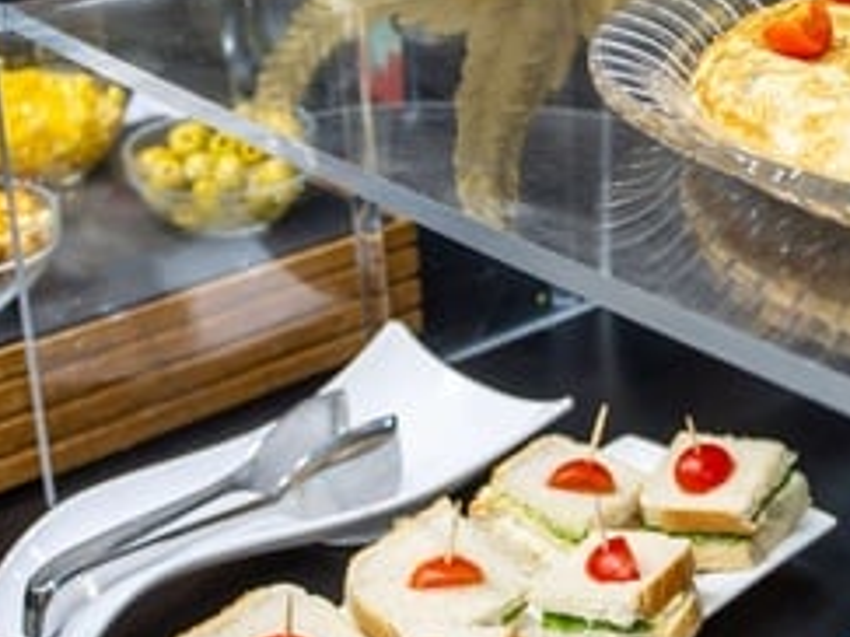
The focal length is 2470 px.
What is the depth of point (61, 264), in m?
1.057
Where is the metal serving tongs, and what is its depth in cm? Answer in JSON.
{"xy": [253, 488], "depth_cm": 101.1}
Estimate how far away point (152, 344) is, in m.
1.068
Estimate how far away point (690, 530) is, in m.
0.953
